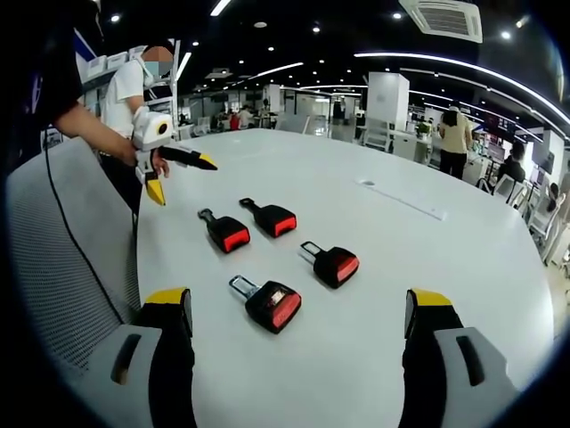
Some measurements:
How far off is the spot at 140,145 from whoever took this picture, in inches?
Roughly 9.6in.

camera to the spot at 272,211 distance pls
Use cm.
35.1cm or so.

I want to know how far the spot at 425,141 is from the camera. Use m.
Around 2.832m.

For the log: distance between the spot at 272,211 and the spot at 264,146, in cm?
Roughly 76.6cm.

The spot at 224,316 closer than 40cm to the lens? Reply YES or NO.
YES

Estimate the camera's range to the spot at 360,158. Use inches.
Estimated at 36.0in.

